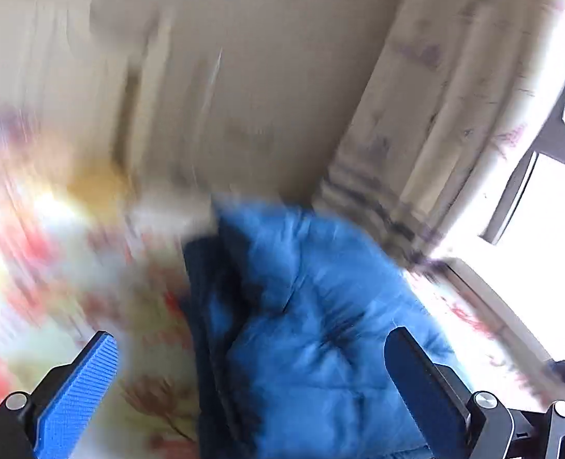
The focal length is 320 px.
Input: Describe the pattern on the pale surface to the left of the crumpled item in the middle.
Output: It has a blurry floral-looking print in reds, pinks and yellows on a pale background.
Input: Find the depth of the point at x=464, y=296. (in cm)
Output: 60cm
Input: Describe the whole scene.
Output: A crumpled dark blue item stands in the middle of the view, with pale, floral-looking patterned material around it. A light curtain-like cloth hangs behind it beside a bright area on the right, and blue-and-black gripper fingers show at the lower left and right. Much of the background is blurry.
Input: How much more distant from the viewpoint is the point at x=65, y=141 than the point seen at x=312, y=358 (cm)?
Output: 69cm
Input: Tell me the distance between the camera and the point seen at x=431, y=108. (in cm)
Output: 76cm
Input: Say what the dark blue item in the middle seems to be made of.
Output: Soft, crumpled fabric
